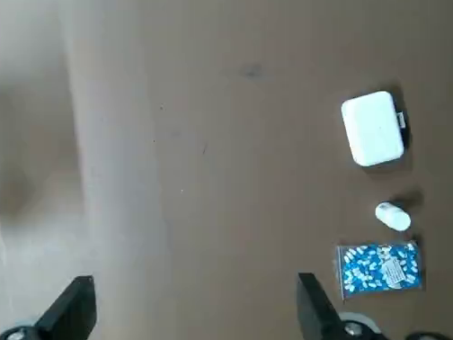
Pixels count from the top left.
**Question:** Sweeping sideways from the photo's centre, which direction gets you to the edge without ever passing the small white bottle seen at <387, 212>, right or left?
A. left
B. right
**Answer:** A.

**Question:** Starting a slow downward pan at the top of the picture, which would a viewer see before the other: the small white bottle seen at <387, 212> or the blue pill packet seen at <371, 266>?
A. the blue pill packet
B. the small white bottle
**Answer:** B.

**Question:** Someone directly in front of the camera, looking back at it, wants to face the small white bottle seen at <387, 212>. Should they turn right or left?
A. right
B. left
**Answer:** B.

